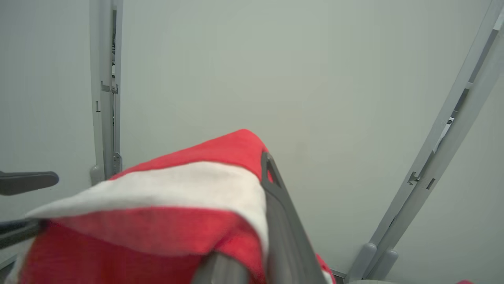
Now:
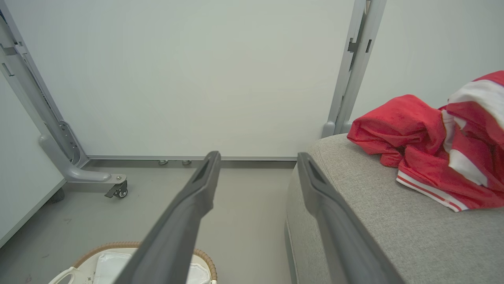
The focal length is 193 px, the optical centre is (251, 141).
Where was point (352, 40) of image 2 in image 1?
[415, 174]
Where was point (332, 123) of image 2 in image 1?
[374, 245]
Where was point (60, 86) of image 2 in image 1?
[131, 127]
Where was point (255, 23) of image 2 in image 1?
[320, 133]
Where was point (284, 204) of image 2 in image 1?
out of view
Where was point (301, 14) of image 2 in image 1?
[367, 137]
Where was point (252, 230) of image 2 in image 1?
out of view
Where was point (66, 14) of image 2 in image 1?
[163, 78]
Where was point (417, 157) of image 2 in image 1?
out of view
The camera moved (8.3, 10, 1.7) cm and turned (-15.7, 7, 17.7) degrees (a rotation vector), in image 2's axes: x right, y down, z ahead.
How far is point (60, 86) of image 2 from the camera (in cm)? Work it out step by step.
Same point in image 1: (131, 127)
Lens distortion: too large to triangulate
Estimated depth ≈ 61.6 cm
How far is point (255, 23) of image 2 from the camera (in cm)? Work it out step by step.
Same point in image 1: (320, 133)
Lens distortion: small
Without the rotation = (320, 133) rotated by (15.7, -7, -17.7) degrees = (284, 62)
Disparity in y = 62 − 23 = 39 px
Pixels from centre = 62 − 141 = -79 px
Depth = (focal length × move down − pixels from centre × move ahead) ÷ disparity = (193 × 10 − (-79) × 1.7) ÷ 39 = (1930 − (-134.3)) ÷ 39 = 2064.3 ÷ 39 = 52.9 cm
